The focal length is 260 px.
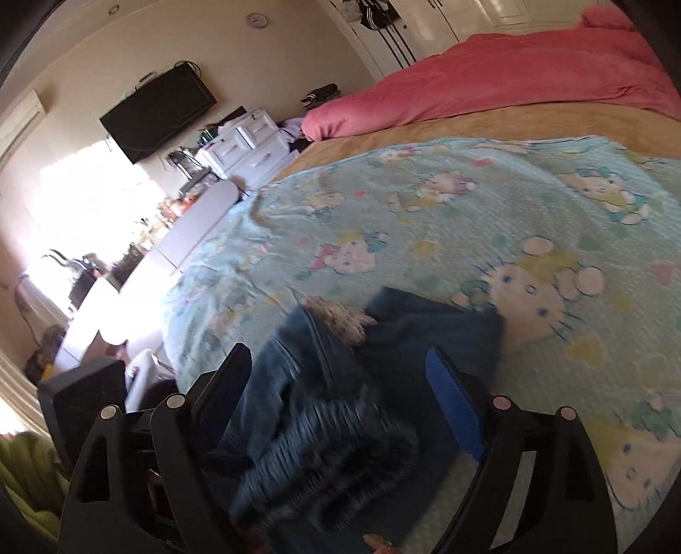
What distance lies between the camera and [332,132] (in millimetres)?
809

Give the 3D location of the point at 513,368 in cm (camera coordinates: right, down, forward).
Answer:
(11.8, 5.9, 14.0)

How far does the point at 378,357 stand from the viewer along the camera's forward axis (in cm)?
19.2

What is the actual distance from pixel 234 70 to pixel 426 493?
247.1cm

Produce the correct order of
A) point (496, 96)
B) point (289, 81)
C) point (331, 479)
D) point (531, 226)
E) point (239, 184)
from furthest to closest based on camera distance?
1. point (289, 81)
2. point (239, 184)
3. point (496, 96)
4. point (531, 226)
5. point (331, 479)

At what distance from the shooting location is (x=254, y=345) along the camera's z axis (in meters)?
0.310

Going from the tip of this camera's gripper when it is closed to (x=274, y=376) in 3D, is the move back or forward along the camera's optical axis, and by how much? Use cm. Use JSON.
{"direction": "forward", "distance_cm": 6.7}

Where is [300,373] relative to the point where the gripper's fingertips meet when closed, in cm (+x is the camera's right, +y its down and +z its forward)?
(-2.9, 3.2, 5.5)

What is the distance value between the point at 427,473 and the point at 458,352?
85 millimetres

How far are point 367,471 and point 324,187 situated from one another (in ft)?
1.700

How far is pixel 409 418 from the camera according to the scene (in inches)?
5.86

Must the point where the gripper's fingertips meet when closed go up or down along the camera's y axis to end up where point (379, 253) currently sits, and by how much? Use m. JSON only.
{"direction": "up", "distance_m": 0.069}

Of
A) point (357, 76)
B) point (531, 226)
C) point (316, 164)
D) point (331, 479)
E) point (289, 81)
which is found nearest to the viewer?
point (331, 479)

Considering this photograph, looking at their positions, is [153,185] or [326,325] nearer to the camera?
[326,325]

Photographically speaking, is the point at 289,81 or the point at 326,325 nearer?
the point at 326,325

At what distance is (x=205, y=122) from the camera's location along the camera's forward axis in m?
1.474

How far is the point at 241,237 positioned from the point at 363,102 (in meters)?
0.524

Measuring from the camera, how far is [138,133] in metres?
1.116

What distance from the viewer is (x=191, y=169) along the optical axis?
1.457 m

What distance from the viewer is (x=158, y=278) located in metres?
1.222

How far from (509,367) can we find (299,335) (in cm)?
16.8

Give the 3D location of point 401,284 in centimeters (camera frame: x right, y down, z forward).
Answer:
(6.3, 0.3, 25.6)

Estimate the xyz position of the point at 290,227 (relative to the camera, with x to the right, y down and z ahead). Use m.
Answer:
(-0.090, -0.102, 0.489)

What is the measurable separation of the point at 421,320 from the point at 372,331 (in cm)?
4.0

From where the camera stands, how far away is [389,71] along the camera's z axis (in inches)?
96.98

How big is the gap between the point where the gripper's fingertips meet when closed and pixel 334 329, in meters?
0.088

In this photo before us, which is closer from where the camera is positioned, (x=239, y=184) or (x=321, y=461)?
(x=321, y=461)
